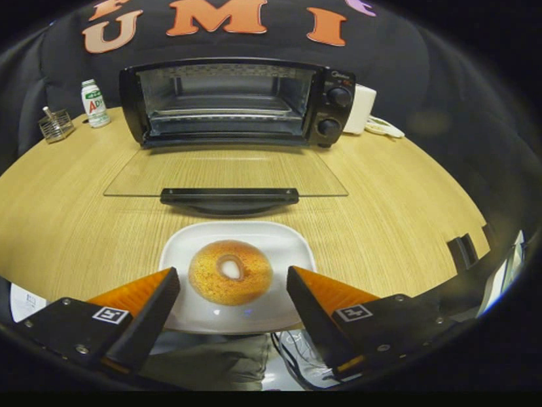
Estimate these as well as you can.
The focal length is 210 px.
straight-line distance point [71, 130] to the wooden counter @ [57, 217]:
20.0 inches
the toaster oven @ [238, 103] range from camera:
15.7 inches
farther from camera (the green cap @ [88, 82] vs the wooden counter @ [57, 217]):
the green cap
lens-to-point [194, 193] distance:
8.7 inches
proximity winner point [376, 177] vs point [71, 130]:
point [376, 177]
